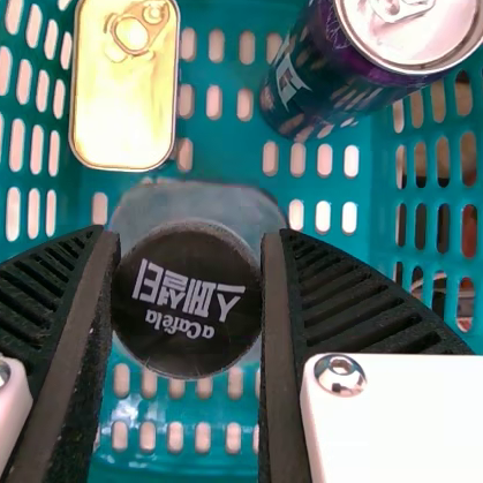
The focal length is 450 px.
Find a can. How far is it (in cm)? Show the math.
Location: (126, 27)
Opposite edges: (73, 74), (177, 80)
Span in pixels = sqrt((177 - 73)**2 + (80 - 74)**2) = 104 px
Actual span ~ 5.5 cm
Distance = focal length * actual span / span in pixels = 450 * 5.5 / 104 = 23.8 cm
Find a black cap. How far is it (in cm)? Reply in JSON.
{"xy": [188, 284], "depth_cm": 11.1}
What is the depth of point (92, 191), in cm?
28.8
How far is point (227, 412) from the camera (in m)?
0.293
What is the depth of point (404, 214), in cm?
26.8
